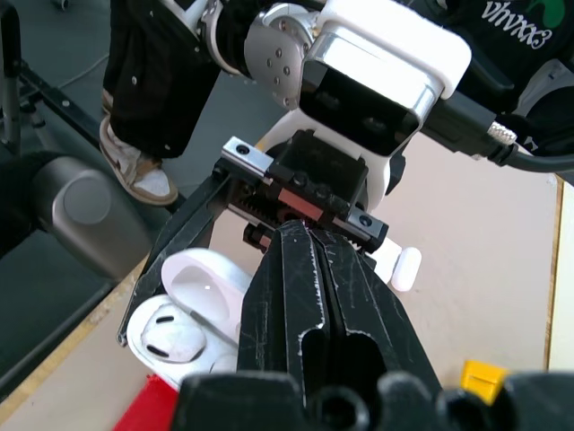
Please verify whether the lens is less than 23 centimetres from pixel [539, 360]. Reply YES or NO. NO
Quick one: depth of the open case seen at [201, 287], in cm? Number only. 9.5
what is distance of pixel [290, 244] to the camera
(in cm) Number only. 7.6
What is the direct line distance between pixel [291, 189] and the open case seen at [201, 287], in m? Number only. 0.050
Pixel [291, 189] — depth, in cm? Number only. 12.7
